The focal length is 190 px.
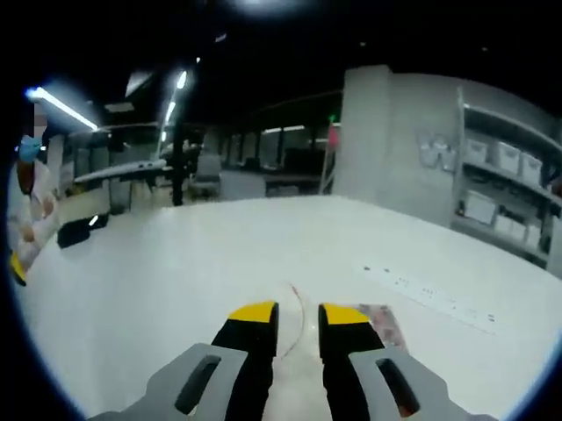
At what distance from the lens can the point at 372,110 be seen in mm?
2310

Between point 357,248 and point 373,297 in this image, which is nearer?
point 373,297

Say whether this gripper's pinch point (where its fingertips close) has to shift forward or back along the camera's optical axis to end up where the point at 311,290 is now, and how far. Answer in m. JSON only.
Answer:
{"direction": "forward", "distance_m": 0.087}

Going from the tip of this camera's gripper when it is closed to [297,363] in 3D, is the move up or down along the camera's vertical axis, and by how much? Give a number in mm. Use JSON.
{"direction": "down", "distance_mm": 62}

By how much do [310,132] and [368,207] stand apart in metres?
2.855

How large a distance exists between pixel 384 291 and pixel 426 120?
2.977 meters

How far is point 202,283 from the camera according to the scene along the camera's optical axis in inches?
7.69

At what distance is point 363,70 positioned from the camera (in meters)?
2.201

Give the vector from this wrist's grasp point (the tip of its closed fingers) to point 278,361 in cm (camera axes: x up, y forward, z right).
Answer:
(-6.0, -1.3, -2.2)

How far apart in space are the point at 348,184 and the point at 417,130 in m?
1.443

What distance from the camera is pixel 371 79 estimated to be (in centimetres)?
216.7

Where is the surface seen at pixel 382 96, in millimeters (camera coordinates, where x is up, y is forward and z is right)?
(1837, 2149, 1365)

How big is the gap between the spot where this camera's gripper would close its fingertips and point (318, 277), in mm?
120

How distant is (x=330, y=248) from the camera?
1.106 feet

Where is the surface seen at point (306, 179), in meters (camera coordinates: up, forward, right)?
(0.535, 2.621, 0.194)

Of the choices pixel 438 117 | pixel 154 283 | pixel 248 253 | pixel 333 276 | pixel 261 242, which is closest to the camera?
pixel 154 283

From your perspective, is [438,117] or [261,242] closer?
[261,242]

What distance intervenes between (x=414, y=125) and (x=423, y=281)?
113.18 inches

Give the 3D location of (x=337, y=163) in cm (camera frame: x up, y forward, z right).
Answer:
(85.0, 283.1, 72.0)

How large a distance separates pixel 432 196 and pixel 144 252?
2.973 m

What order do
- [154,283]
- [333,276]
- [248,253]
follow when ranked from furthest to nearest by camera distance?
[248,253]
[333,276]
[154,283]

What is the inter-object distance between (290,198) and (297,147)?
292.3 centimetres

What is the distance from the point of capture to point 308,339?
0.461 feet

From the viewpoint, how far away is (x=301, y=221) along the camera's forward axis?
0.485 m

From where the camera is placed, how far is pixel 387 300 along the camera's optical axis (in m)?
0.197

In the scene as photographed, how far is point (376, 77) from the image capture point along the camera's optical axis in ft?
6.924

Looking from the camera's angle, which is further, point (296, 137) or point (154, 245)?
point (296, 137)
